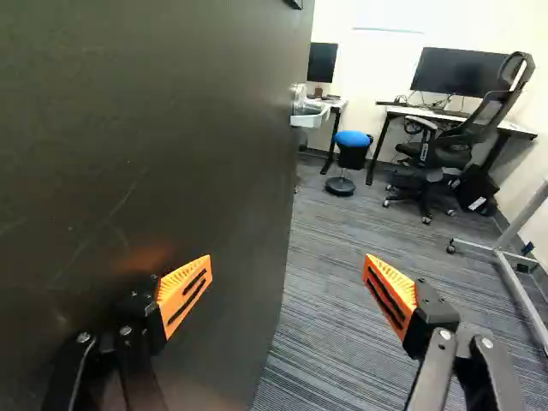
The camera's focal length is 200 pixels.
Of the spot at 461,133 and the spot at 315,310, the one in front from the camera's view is the spot at 315,310.
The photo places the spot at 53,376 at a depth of 0.08 m.
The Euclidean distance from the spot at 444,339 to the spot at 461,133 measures 1.94 m.
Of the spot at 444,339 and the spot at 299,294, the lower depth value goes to the spot at 444,339.
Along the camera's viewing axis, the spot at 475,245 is 1.47 m out.
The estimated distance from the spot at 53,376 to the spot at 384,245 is 1.71 m.
